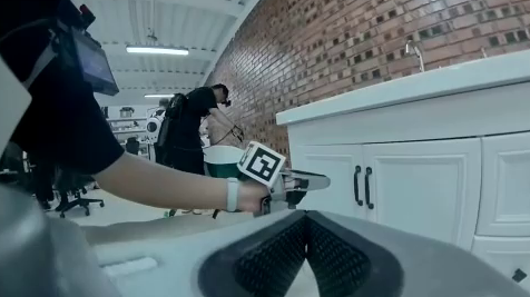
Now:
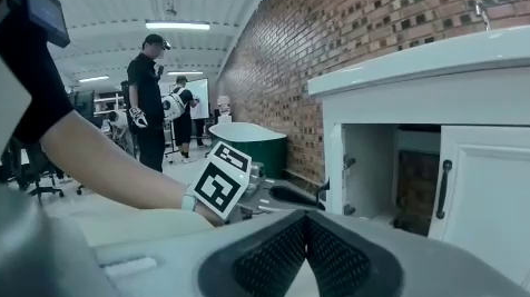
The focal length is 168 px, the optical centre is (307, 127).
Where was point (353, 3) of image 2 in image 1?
[316, 40]
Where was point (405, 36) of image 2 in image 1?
[357, 69]
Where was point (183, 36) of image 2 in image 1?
[161, 60]
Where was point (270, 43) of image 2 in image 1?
[246, 71]
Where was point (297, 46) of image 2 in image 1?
[271, 75]
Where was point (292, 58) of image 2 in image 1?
[266, 86]
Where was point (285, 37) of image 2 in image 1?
[260, 66]
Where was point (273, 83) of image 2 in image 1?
[250, 108]
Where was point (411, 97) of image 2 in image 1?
[343, 126]
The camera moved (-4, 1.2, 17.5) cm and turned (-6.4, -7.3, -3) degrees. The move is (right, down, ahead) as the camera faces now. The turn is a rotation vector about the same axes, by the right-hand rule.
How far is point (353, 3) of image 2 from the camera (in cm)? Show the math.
In image 1: (316, 40)
Lens distortion: too large to triangulate
Depth by eye ≈ 91.4 cm
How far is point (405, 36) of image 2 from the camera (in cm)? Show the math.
In image 1: (357, 69)
Lens distortion: too large to triangulate
Depth by eye ≈ 70.0 cm
